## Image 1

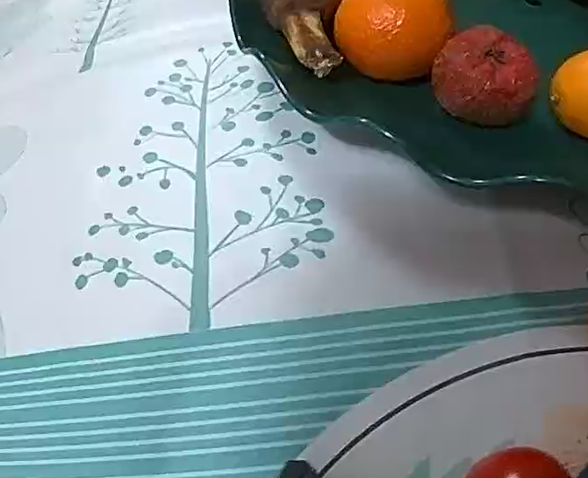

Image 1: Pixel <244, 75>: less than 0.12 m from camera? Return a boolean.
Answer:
False
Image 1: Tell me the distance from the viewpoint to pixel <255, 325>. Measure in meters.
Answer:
~0.146 m.
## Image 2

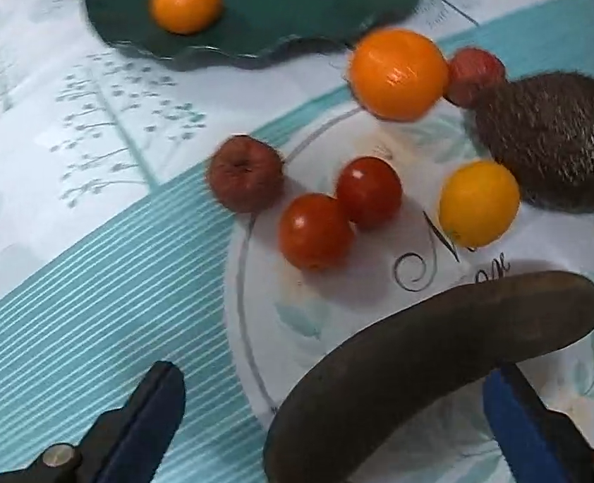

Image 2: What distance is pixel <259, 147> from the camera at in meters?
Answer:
~0.167 m.
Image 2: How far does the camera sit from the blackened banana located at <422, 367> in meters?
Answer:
~0.126 m.
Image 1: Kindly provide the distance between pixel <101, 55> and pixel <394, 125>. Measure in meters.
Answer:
~0.151 m.
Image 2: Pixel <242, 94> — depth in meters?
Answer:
~0.212 m.
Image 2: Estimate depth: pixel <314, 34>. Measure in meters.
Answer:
~0.205 m.
